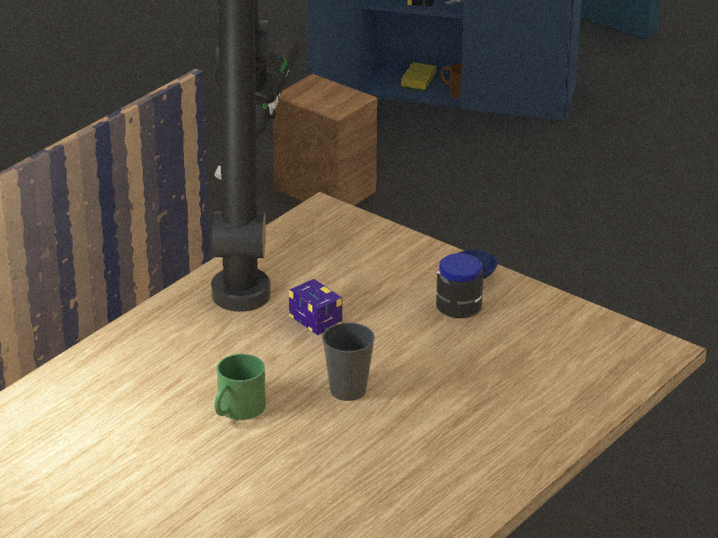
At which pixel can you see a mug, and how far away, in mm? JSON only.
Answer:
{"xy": [240, 386], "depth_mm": 3516}

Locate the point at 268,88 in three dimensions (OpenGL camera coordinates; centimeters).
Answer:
(-16.7, 33.5, -387.7)

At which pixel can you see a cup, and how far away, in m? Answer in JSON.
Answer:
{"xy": [348, 359], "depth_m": 3.540}

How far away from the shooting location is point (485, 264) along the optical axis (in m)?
3.957

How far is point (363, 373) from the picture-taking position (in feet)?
11.731

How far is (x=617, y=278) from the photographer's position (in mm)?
5105

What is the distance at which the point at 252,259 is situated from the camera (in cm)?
380.8

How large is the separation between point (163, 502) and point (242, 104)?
0.742m

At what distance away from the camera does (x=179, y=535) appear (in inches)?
129.71

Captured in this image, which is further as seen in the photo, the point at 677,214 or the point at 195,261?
the point at 677,214

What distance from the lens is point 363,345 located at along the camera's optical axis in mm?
3609

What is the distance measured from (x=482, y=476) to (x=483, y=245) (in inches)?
72.92

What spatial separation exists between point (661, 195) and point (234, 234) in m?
1.968

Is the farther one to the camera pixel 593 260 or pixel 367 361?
pixel 593 260

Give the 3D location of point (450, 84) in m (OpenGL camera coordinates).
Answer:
(0.258, 0.517, -5.867)

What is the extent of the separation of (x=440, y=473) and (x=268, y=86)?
2.831 ft

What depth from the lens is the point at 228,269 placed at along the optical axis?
3816mm

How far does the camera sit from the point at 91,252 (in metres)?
4.198

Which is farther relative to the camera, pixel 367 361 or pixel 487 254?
pixel 487 254
